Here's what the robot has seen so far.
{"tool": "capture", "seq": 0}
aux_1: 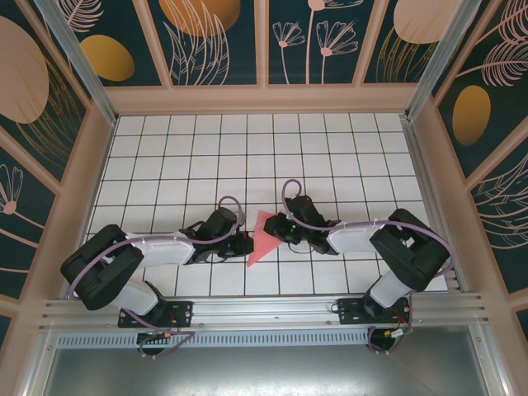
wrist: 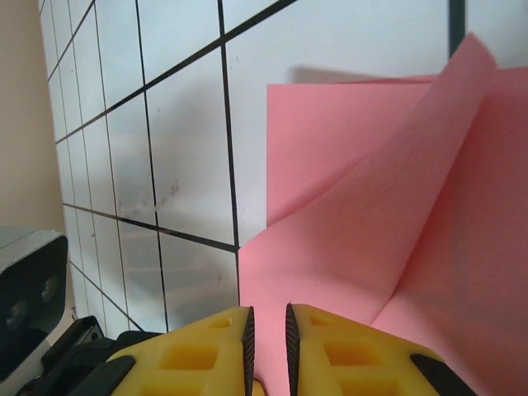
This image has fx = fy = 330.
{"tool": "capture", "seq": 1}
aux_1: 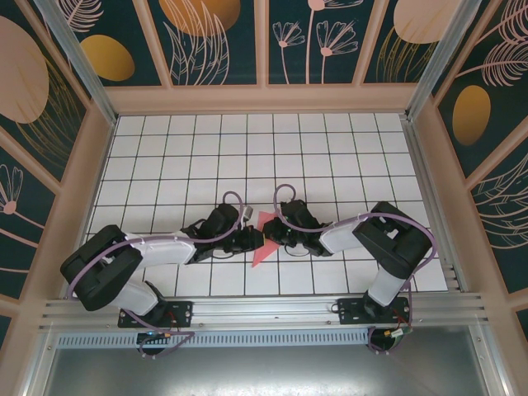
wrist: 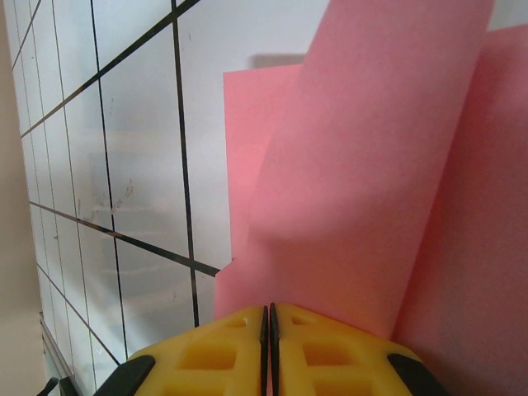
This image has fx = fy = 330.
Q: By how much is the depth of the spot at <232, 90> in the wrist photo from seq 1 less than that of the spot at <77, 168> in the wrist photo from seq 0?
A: 33.0 cm
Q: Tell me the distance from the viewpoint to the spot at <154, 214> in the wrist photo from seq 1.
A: 16.0 cm
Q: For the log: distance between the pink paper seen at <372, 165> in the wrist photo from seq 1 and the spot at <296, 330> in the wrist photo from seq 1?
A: 4.0 cm
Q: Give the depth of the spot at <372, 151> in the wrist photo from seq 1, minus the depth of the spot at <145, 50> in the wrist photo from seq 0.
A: -15.0 cm
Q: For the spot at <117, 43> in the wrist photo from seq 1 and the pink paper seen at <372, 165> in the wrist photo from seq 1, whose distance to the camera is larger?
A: The spot at <117, 43> in the wrist photo from seq 1
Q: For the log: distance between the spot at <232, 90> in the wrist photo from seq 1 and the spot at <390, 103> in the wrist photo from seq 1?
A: 5.1 cm
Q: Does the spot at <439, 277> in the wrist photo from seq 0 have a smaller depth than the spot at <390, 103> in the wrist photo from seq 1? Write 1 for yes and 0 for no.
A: 0
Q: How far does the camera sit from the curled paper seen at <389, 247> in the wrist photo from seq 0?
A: 9.8 cm
